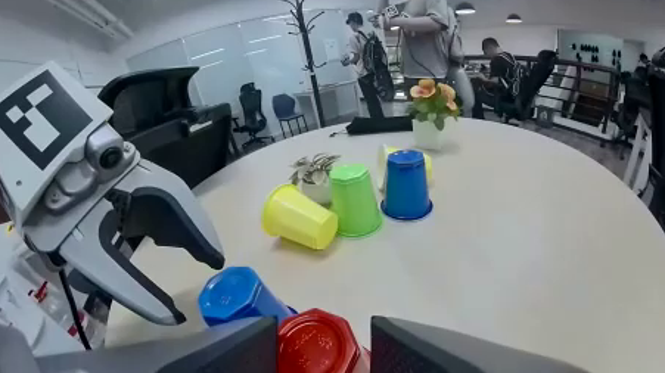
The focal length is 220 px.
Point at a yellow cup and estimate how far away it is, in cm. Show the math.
Position in the image: (291, 217)
Edges: (264, 204), (337, 228)
Apparent size = √((337 − 264)² + (228 − 204)²) = 77 px
True size ≈ 9.3 cm
Depth = focal length × true size / apparent size = 220 × 9.3 / 77 = 26.6 cm
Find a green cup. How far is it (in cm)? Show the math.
Position in the image: (353, 190)
Edges: (332, 205), (373, 195)
Apparent size = √((373 − 332)² + (205 − 195)²) = 42 px
True size ≈ 5.2 cm
Depth = focal length × true size / apparent size = 220 × 5.2 / 42 = 27.2 cm
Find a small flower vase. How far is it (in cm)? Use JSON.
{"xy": [428, 136], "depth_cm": 43.7}
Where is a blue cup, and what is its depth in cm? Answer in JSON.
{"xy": [406, 190], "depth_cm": 26.9}
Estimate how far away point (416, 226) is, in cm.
27.3
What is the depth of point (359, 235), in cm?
27.9
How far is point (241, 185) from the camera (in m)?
0.519
